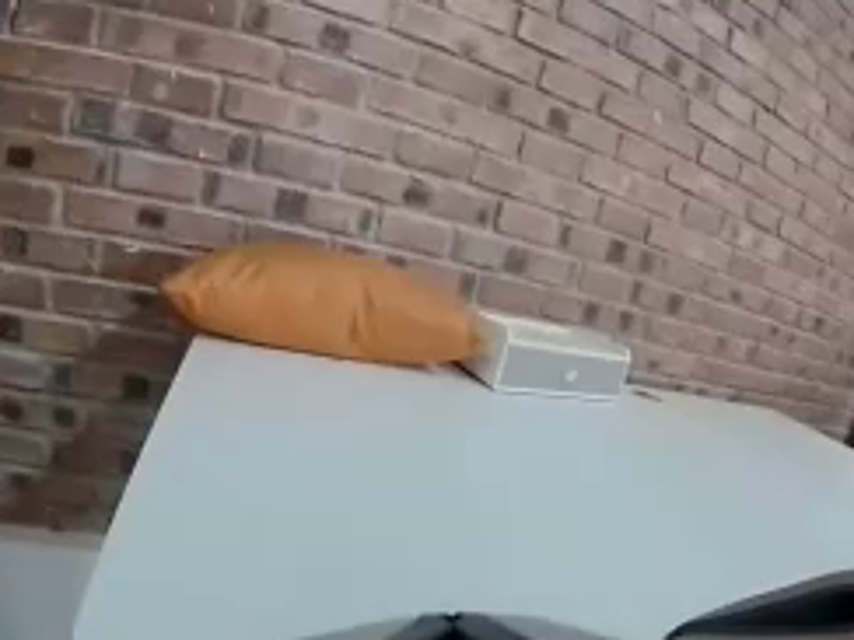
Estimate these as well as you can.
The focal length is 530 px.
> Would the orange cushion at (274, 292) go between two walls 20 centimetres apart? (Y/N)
Y
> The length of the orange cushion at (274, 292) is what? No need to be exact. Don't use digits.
Thirty-five centimetres
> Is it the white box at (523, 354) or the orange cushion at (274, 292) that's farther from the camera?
The white box
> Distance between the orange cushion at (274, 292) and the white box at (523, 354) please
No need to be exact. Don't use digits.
Thirty-two centimetres
